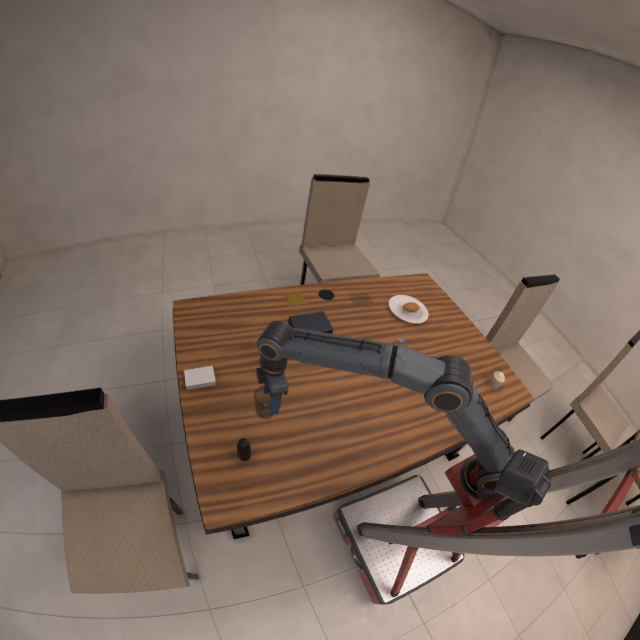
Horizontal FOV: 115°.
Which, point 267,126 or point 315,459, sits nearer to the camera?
point 315,459

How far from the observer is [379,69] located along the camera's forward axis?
114.26 inches

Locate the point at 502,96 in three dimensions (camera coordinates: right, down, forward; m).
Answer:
(2.581, -3.161, 3.202)

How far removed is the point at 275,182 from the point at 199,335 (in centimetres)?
279.0

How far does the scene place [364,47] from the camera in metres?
2.66

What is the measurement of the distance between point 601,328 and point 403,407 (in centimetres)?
327.0

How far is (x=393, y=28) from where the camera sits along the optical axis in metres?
2.54

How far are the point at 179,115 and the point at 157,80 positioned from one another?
18.53 inches

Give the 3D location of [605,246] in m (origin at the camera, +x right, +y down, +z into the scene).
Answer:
(3.212, -0.827, 2.500)

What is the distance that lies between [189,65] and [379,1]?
2.22 meters

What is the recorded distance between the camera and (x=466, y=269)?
392.9cm

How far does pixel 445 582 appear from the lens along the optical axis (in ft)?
4.18

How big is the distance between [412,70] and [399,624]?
512.4 cm

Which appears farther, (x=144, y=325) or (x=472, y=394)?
(x=144, y=325)

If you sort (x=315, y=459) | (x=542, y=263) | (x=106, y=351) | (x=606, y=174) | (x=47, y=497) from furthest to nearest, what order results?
(x=542, y=263) → (x=606, y=174) → (x=106, y=351) → (x=47, y=497) → (x=315, y=459)

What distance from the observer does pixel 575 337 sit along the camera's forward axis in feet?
9.99

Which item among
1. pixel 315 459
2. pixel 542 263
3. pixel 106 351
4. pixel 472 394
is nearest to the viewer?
pixel 472 394

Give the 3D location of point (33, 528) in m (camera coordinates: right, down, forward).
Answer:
(-1.664, 1.211, 1.017)

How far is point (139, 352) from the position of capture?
213.9 cm

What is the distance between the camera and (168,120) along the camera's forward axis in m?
2.58

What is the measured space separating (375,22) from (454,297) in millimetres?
3355

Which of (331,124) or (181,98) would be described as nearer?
(181,98)

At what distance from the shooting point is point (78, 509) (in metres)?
0.87
